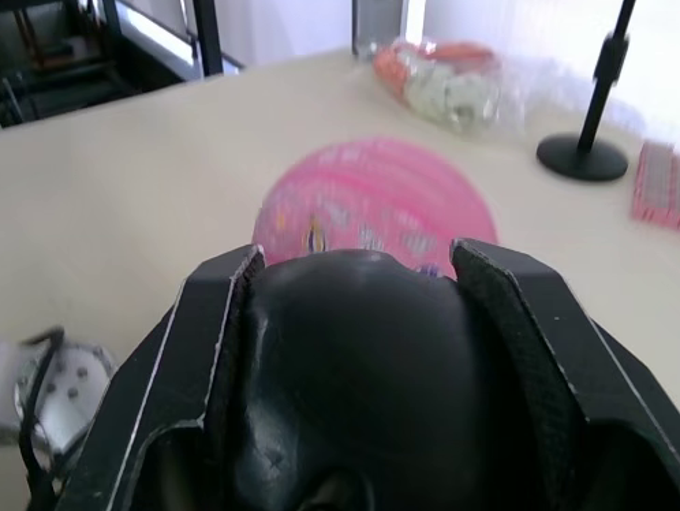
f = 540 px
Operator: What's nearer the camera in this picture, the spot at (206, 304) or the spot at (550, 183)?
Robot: The spot at (206, 304)
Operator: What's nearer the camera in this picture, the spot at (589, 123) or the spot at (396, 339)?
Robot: The spot at (396, 339)
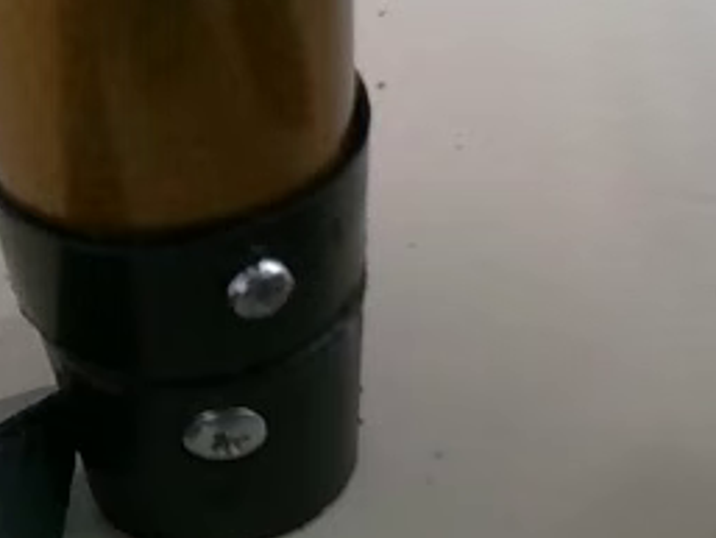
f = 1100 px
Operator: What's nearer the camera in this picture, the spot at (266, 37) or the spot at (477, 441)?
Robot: The spot at (266, 37)
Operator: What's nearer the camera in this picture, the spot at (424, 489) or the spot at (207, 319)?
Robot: The spot at (207, 319)
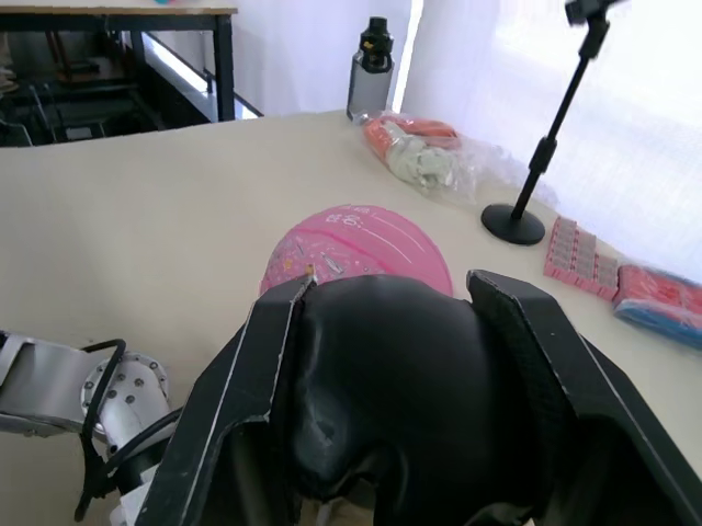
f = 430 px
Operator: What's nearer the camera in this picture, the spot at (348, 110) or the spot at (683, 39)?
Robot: The spot at (683, 39)
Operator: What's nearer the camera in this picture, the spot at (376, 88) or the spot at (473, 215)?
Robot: The spot at (473, 215)
